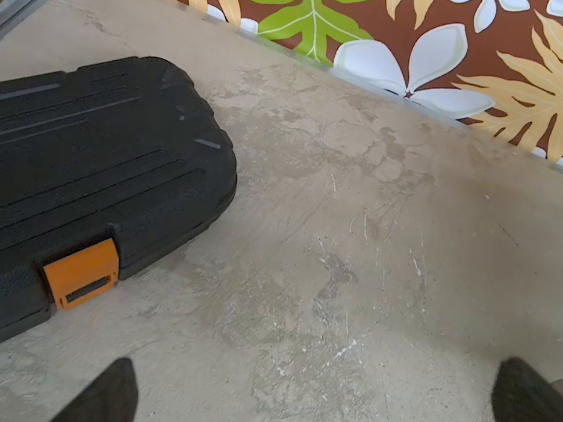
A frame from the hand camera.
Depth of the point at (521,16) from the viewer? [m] About 0.424 m.
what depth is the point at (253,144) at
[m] About 0.401 m.
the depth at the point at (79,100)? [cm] About 28.8 cm.
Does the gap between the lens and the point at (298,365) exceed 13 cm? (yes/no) Yes.
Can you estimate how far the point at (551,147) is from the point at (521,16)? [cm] About 21.5 cm.
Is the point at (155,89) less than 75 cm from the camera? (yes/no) Yes.
